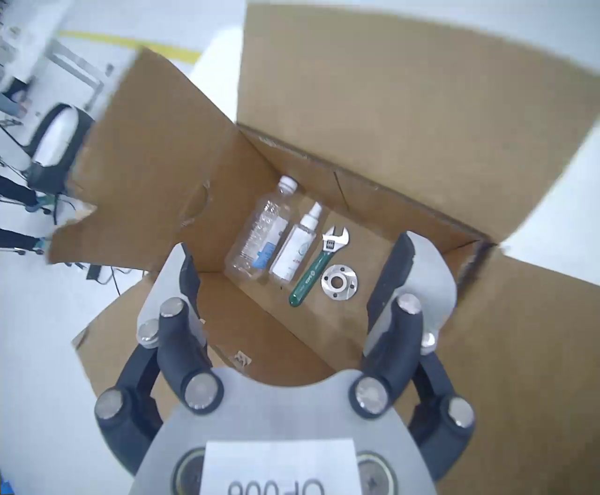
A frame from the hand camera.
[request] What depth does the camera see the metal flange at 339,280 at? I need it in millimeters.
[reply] 352 millimeters
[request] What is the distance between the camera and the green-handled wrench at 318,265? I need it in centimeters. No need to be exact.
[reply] 36 centimeters
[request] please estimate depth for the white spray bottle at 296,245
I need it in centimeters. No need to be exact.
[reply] 35 centimeters
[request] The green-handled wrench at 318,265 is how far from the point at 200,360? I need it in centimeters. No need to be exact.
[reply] 30 centimeters
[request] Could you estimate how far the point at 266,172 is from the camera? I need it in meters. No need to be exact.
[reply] 0.36 meters
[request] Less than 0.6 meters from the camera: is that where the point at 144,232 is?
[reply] yes
